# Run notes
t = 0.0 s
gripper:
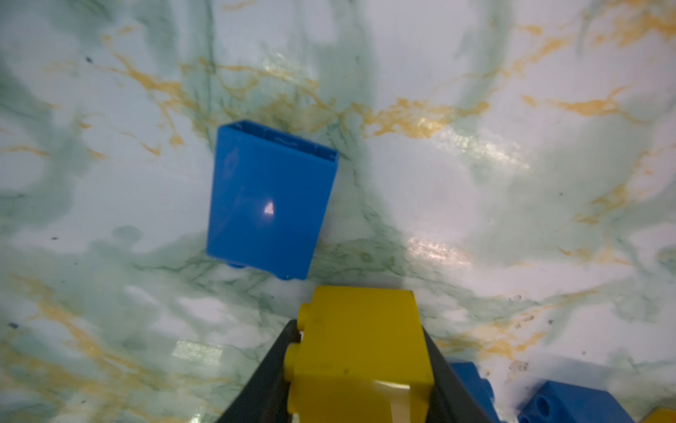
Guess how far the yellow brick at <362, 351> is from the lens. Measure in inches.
2.8
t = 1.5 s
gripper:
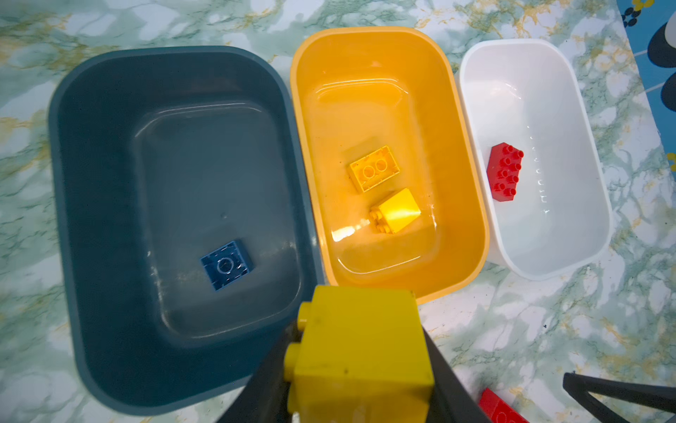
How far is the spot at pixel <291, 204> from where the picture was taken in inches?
9.8
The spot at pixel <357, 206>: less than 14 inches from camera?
Yes
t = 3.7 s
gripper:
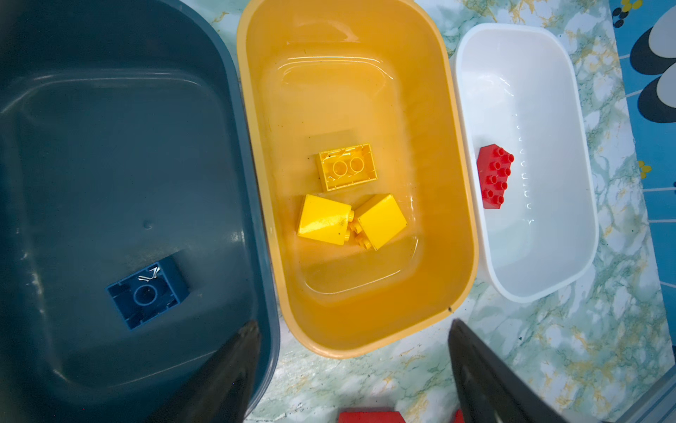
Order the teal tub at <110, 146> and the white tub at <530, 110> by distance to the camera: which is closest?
teal tub
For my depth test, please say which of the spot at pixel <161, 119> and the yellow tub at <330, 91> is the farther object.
yellow tub at <330, 91>
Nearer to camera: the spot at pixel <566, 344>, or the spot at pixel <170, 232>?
spot at pixel <170, 232>
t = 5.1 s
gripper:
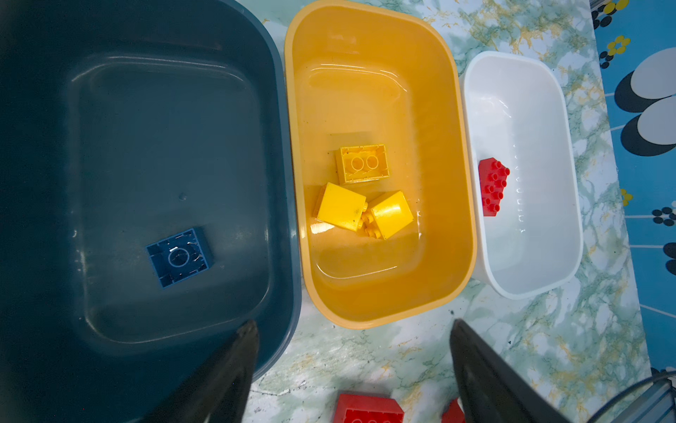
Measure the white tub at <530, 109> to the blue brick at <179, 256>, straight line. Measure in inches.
16.6
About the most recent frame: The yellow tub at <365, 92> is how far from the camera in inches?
10.4
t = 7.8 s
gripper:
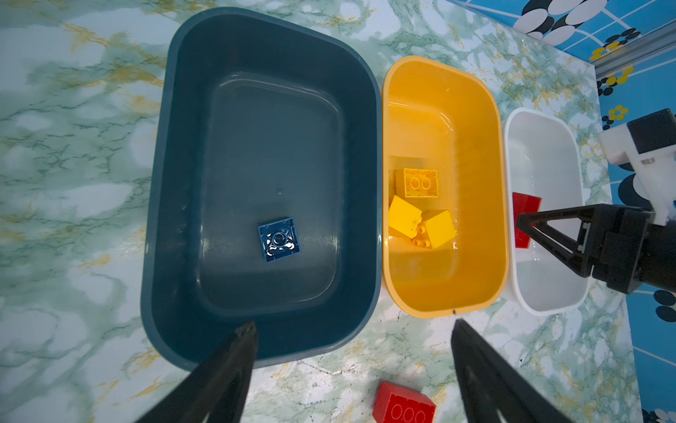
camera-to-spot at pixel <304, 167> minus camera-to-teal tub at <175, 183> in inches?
3.2
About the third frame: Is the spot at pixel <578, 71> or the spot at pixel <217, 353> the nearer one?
spot at pixel <217, 353>
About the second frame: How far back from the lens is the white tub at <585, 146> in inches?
10.9
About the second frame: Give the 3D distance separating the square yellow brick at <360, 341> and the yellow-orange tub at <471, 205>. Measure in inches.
8.1
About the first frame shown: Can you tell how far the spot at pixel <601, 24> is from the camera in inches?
2.6
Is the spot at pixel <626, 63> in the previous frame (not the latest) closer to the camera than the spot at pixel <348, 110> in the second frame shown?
No
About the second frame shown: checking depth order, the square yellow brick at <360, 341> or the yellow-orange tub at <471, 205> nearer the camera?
square yellow brick
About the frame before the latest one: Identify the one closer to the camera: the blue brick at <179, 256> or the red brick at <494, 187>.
blue brick
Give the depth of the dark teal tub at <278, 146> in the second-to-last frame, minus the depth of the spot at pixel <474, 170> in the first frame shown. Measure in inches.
3.7
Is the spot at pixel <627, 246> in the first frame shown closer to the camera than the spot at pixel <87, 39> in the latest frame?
Yes
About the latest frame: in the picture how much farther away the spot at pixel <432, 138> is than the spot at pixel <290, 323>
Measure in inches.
4.4
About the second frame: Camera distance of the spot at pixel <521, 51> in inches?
11.0
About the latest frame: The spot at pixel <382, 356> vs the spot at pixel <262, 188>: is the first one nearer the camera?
No
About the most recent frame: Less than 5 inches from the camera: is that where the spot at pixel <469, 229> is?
No
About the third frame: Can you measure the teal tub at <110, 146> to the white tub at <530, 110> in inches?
16.5
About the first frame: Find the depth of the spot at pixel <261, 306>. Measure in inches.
4.0
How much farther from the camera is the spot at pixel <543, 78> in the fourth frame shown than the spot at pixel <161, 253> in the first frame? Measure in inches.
7.8
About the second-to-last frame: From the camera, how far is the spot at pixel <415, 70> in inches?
10.1
